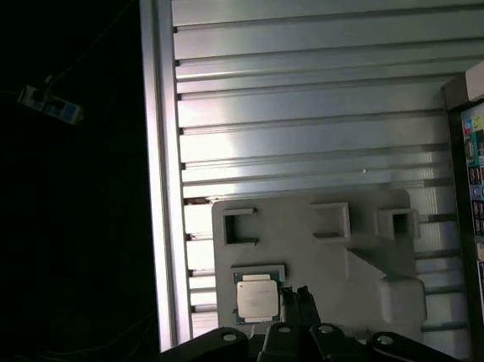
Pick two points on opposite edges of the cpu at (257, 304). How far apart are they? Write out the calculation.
Real span ≈ 4.3 cm
Opposite edges: (257, 282), (258, 322)
Apparent span = √((258 - 257)² + (322 - 282)²) = 40 px
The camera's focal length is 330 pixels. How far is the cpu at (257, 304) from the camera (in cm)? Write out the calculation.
Depth = focal length · real span / apparent span = 330 · 4.3 / 40 = 35.5 cm
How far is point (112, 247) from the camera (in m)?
1.18
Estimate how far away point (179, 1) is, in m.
0.38
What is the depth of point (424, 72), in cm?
37.3
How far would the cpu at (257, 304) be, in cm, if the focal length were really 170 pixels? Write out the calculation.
Depth = focal length · real span / apparent span = 170 · 4.3 / 40 = 18.3 cm
